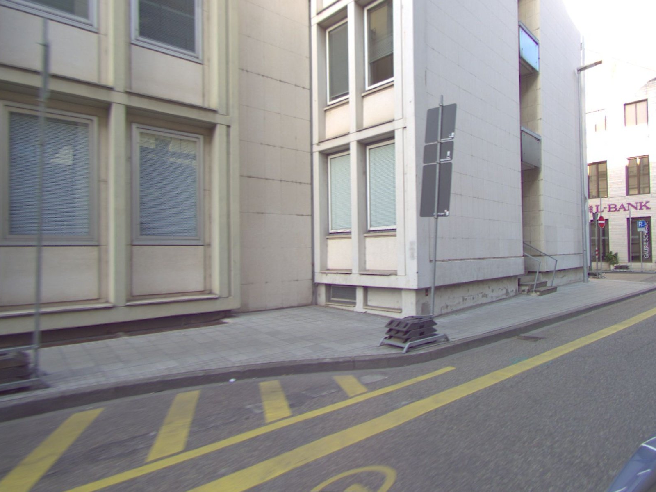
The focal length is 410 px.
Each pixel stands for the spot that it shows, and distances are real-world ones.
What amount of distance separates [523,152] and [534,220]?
273 cm

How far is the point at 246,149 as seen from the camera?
938cm

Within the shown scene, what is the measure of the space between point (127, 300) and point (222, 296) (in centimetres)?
178

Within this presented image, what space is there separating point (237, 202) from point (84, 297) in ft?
10.8

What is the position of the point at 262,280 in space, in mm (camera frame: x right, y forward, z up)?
(-1548, 9581, -779)

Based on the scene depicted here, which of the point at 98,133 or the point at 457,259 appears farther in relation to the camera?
the point at 457,259

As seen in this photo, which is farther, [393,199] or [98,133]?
[393,199]

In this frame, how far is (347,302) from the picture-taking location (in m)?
9.84

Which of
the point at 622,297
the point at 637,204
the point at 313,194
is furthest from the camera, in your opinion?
the point at 637,204

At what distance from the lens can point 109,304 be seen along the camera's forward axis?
7.06 m

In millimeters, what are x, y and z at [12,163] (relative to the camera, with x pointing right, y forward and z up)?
(-5221, 6717, 1310)

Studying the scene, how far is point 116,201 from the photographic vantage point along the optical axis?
282 inches

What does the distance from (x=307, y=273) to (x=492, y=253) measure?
4.89m

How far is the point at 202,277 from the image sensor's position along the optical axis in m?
8.49

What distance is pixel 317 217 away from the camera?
1041 centimetres

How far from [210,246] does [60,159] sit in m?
3.03

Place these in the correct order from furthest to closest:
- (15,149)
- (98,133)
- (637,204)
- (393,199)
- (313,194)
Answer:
(637,204), (313,194), (393,199), (98,133), (15,149)

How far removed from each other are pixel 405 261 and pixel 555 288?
721 centimetres

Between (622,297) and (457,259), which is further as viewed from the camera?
(622,297)

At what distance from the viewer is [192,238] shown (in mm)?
8325

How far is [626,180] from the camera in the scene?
92.9 ft

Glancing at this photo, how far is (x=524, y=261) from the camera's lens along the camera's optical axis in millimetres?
14300

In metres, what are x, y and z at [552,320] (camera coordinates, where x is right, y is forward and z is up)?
(4.91, 8.94, -1.56)
